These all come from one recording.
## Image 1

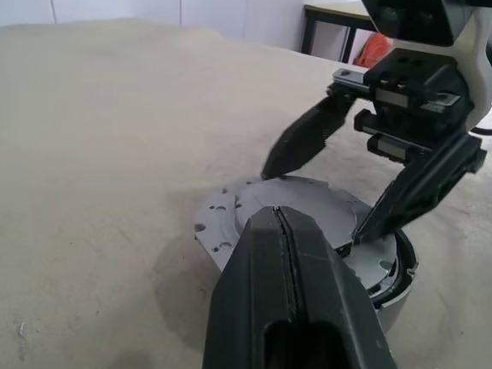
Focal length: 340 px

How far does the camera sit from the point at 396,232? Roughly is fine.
The image puts the point at 396,232 at a depth of 16 cm.

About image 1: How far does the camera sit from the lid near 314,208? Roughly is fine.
Looking through the camera, the lid near 314,208 is about 17 cm away.

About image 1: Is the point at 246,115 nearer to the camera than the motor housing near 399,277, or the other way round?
Of the motor housing near 399,277 and the point at 246,115, the one in front from the camera's view is the motor housing near 399,277.

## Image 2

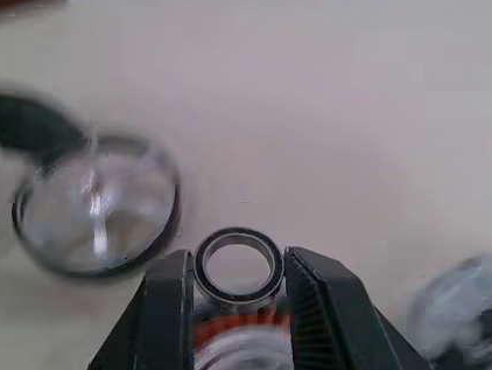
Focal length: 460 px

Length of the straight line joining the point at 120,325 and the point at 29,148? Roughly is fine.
A string stretched from the point at 120,325 to the point at 29,148 would measure 16 cm.

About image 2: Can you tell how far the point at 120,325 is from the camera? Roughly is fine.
The z-distance from the camera to the point at 120,325 is 7 cm.

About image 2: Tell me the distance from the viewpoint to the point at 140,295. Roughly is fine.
Judging by eye, the point at 140,295 is 7 cm from the camera.

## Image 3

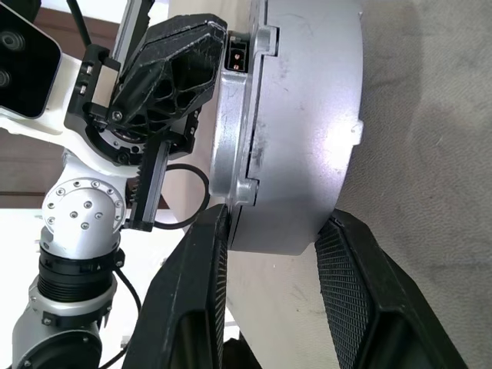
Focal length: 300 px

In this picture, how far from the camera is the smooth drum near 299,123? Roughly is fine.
The smooth drum near 299,123 lies at roughly 7 cm from the camera.

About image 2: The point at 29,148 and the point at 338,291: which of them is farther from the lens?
Between the point at 29,148 and the point at 338,291, the more distant from the lens is the point at 29,148.

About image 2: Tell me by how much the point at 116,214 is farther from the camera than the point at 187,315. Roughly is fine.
The range offset of the point at 116,214 beyond the point at 187,315 is 15 cm.

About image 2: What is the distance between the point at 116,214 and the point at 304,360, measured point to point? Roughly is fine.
A straight line from the point at 116,214 to the point at 304,360 would be 16 cm long.

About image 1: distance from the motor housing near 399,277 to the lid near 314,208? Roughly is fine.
The distance from the motor housing near 399,277 to the lid near 314,208 is 5 cm.

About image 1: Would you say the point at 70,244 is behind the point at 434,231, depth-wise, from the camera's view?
no

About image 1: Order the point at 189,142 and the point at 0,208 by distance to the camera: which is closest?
Of the point at 189,142 and the point at 0,208, the shallower in depth is the point at 0,208.

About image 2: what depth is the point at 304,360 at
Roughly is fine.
The point at 304,360 has a depth from the camera of 8 cm.

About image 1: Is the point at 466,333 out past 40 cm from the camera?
no

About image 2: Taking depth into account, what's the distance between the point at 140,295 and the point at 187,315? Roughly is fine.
The estimated distance from the point at 187,315 to the point at 140,295 is 1 cm.

